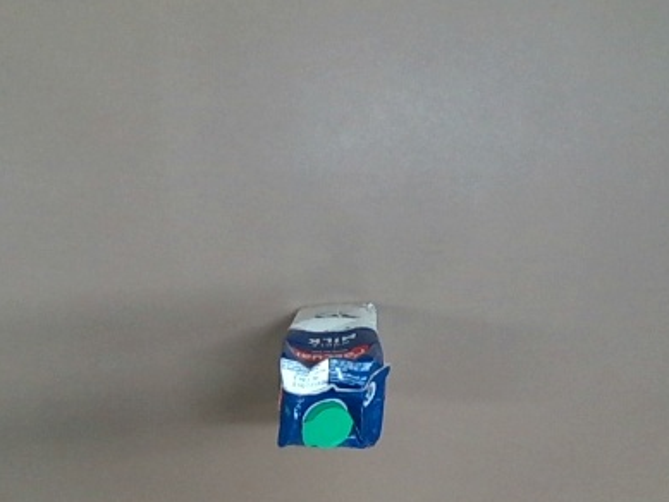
### What distance is the spot at pixel (248, 482) from the camera at, in centimeters?
63.3

### Roughly how far is the spot at pixel (35, 188) from the spot at pixel (30, 4) in the actual scene, in centimeters?
15.8

### I'd like the distance from the camera to the spot at pixel (52, 305). In centimeters, please.
61.3

